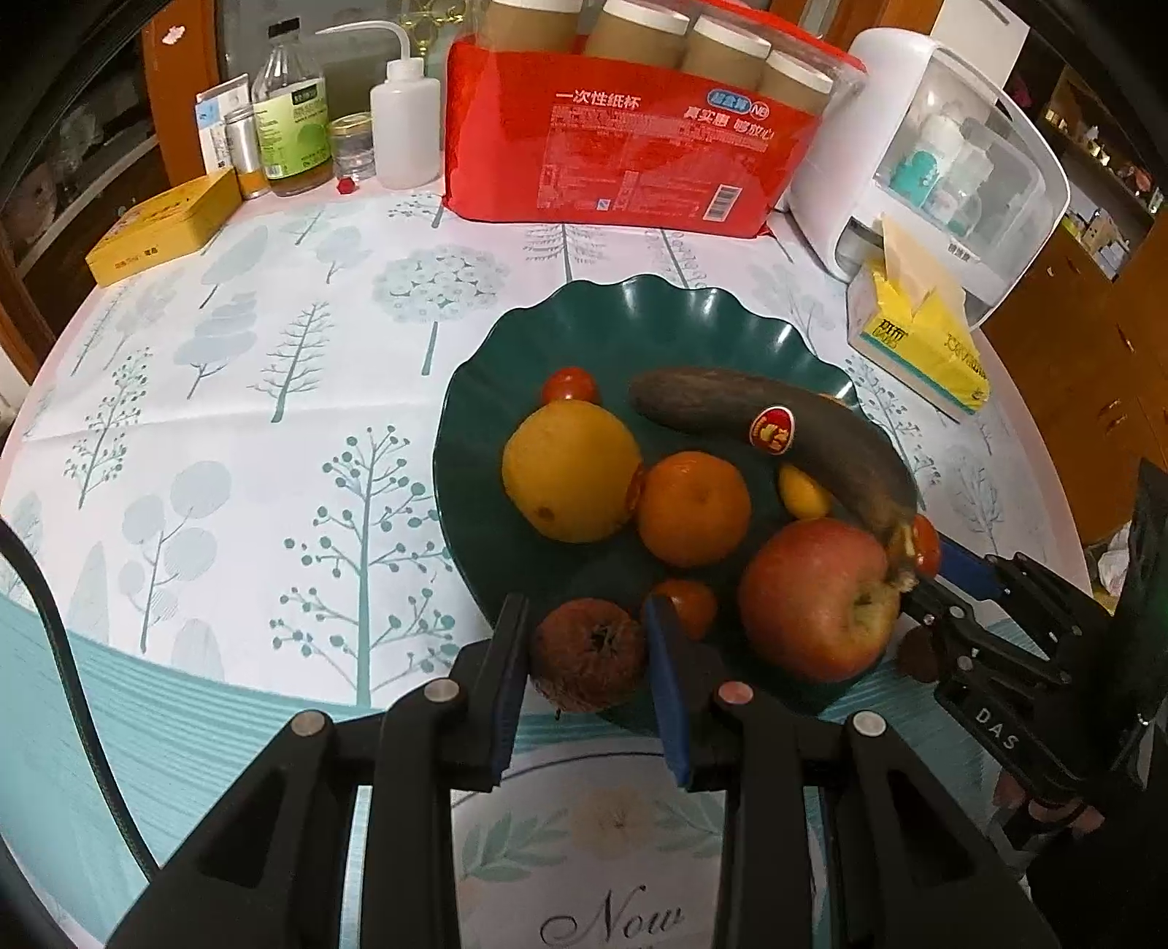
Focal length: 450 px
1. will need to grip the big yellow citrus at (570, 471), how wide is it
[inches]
Around 1.8 inches
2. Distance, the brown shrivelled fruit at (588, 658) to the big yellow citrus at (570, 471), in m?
Around 0.068 meters
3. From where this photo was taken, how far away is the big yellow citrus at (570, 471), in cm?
Around 14.8 centimeters
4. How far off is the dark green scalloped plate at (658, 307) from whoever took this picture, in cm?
Around 24.3 centimeters
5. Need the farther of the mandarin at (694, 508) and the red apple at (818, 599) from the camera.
The mandarin
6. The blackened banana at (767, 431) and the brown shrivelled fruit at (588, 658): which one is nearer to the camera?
The brown shrivelled fruit
